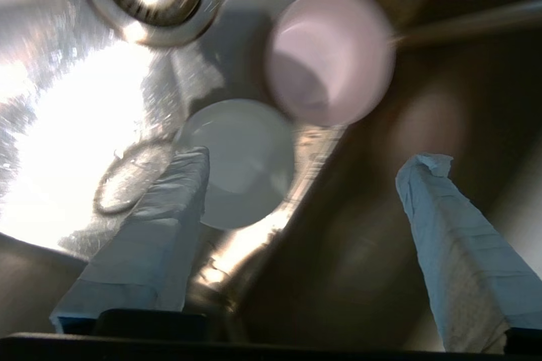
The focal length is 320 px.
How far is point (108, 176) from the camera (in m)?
0.325
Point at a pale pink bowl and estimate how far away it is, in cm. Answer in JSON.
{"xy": [331, 51], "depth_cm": 36.5}
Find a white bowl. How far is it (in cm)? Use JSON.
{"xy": [239, 127], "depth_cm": 35.9}
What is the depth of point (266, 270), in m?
0.377
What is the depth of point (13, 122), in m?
0.292
